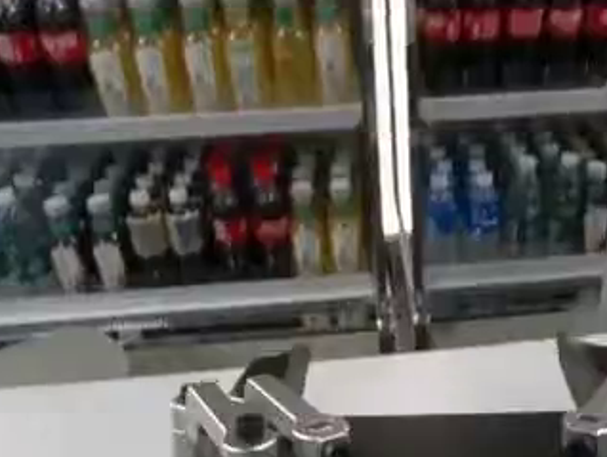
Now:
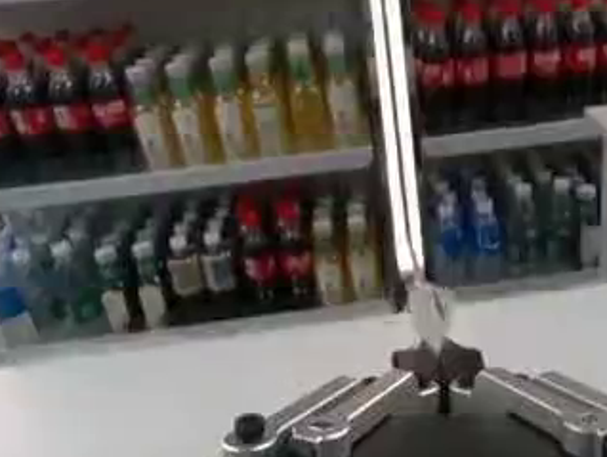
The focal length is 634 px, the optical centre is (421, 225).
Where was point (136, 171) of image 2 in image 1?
[90, 115]
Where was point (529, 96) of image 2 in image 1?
[543, 59]
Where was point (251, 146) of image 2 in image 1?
[224, 94]
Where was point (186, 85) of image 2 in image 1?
[151, 19]
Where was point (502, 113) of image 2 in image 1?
[511, 76]
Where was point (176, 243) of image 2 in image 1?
[137, 199]
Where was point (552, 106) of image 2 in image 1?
[567, 72]
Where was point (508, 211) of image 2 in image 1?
[509, 185]
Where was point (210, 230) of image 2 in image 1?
[177, 186]
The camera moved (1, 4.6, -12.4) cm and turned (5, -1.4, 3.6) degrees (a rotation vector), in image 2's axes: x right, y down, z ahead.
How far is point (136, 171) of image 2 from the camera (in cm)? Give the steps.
Same point in image 1: (90, 115)
Lens distortion: small
Without the rotation = (90, 115) rotated by (-5, 1.4, -3.6) degrees = (108, 192)
Disparity in x = 108 - 136 = -28 px
Pixels from centre = 108 - 421 = -313 px
Depth = (focal length * move right - pixels from centre * move ahead) / disparity = (634 * 1 - (-313) * (-12.4)) / (-28) = (634 - 3881.2) / (-28) = -3247.2 / (-28) = 116.0 cm
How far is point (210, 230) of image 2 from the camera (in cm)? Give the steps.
Same point in image 1: (177, 186)
Lens distortion: small
Without the rotation = (177, 186) rotated by (-5, 1.4, -3.6) degrees = (195, 256)
Disparity in y = 256 - 230 = 26 px
Pixels from centre = 256 - 225 = 31 px
Depth = (focal length * move down - pixels from centre * move ahead) / disparity = (634 * 4.6 - 31 * (-12.4)) / 26 = (2916.4 - (-384.4)) / 26 = 3300.8 / 26 = 127.0 cm
